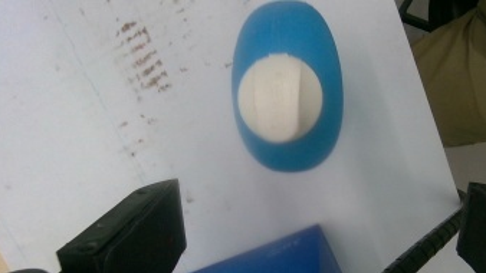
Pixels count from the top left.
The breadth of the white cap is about 0.034 m.
